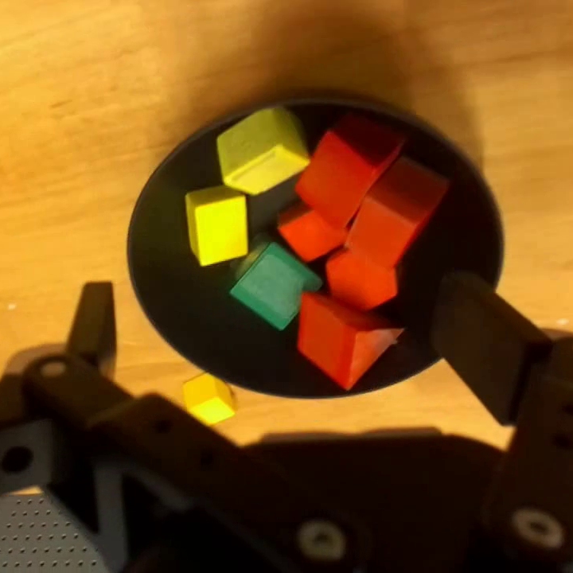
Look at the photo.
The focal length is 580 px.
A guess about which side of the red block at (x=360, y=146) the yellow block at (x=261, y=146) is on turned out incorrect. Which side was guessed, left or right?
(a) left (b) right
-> (b) right
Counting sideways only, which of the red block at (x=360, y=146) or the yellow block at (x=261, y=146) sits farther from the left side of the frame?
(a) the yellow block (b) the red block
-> (b) the red block
